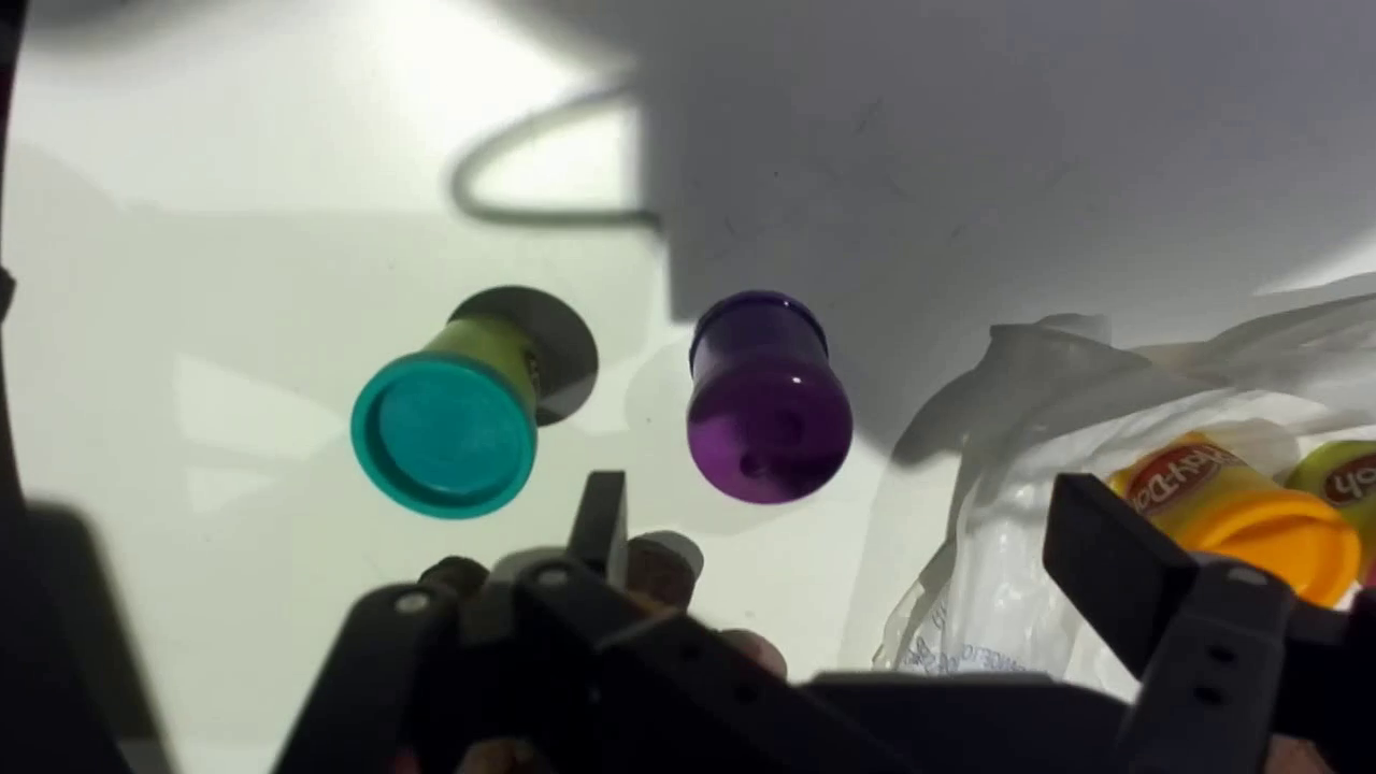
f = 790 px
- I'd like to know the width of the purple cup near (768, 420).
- 4.2cm.
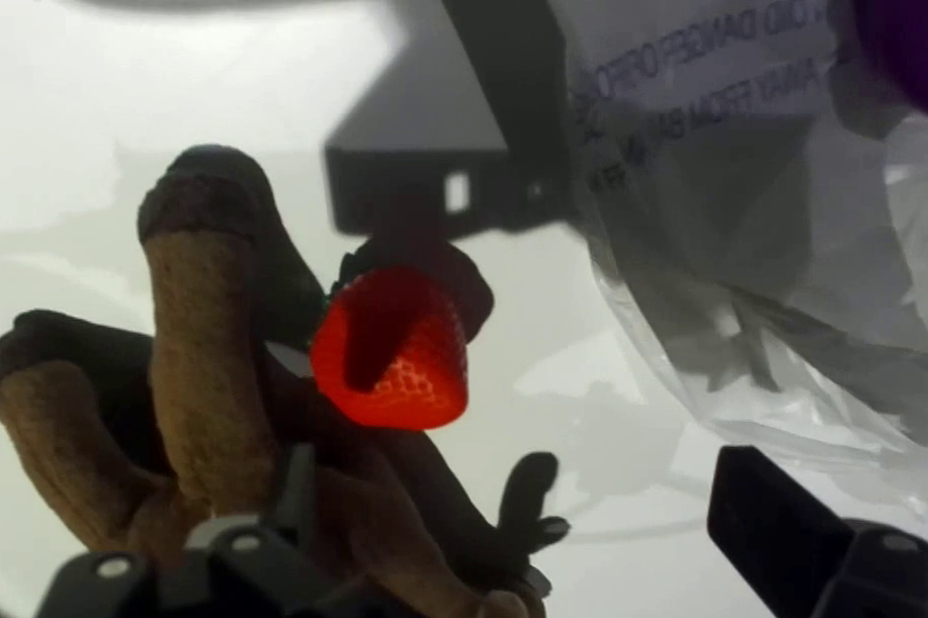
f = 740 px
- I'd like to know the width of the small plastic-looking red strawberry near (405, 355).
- 4.2cm.
